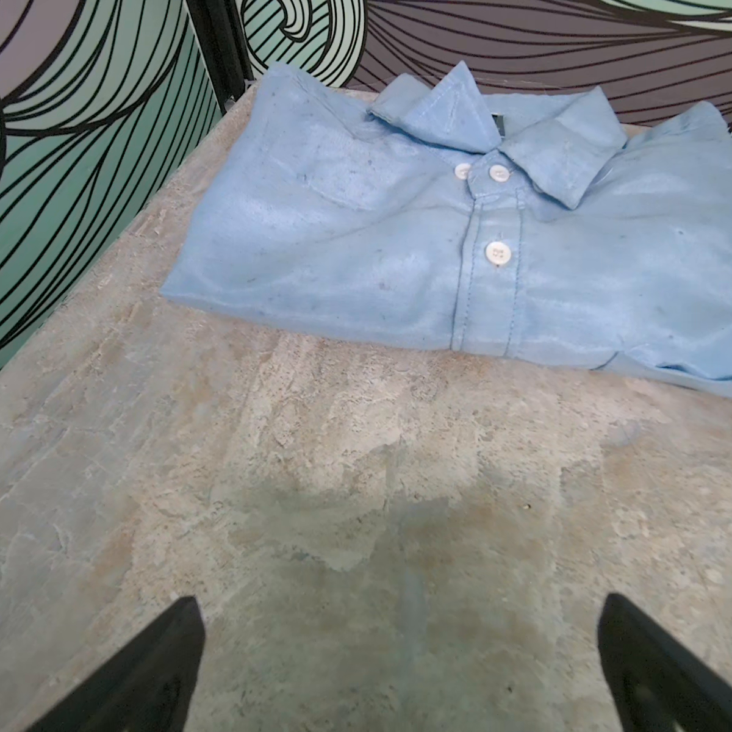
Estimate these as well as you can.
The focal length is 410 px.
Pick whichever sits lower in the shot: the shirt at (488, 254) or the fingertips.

the fingertips

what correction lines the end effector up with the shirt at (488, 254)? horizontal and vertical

right: 43 mm; up: 49 mm

